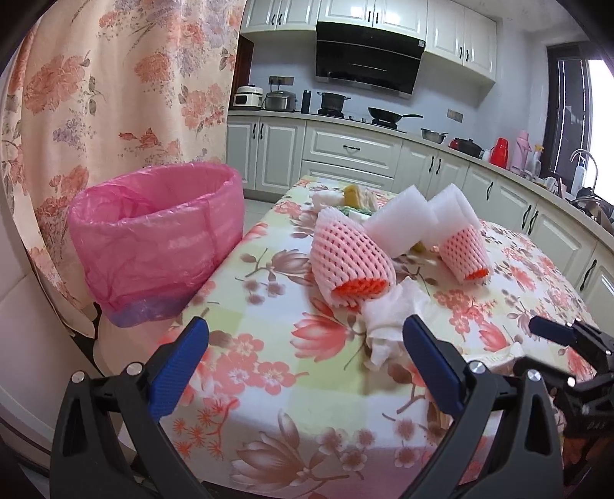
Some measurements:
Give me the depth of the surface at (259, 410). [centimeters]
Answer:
13.3 cm
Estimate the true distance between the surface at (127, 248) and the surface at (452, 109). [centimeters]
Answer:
258.7 cm
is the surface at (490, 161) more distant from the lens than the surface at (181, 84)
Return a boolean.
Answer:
true
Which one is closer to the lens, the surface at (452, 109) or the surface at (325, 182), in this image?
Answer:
the surface at (325, 182)
